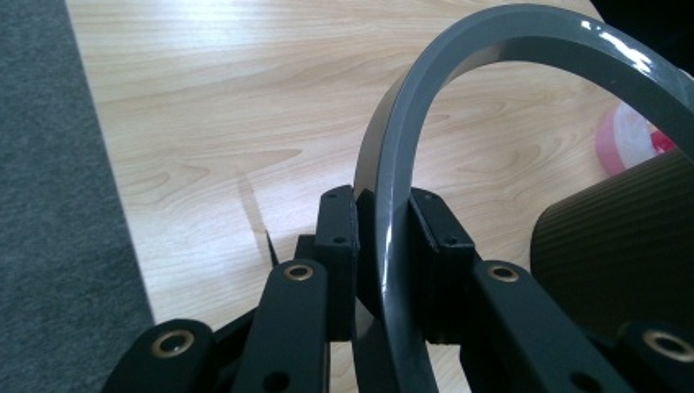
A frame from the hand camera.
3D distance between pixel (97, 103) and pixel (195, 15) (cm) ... 11.2
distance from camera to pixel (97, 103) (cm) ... 23.4
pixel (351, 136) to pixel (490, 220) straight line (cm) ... 15.6
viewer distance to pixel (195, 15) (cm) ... 29.0
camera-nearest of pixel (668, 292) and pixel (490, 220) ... pixel (668, 292)
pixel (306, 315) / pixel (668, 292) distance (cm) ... 28.6
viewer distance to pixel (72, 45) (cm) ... 85.1
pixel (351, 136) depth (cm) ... 30.9
